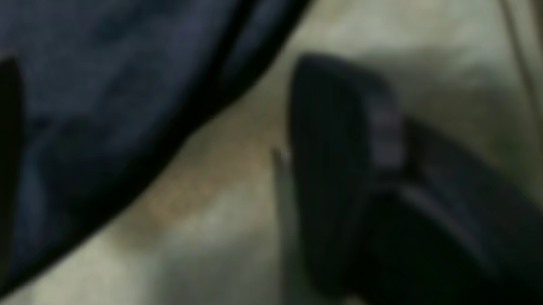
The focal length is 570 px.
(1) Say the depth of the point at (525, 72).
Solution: Measured from the camera, the point at (525, 72) is 136 mm away.
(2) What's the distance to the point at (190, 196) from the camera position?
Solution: Relative to the camera, the point at (190, 196) sits at a depth of 120 mm.
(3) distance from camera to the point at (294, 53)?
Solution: The distance from the camera to the point at (294, 53) is 126 mm.
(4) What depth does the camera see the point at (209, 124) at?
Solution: The point at (209, 124) is at a depth of 123 mm.
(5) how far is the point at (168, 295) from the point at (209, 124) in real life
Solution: As the crow flies, the point at (209, 124) to the point at (168, 295) is 36 mm.
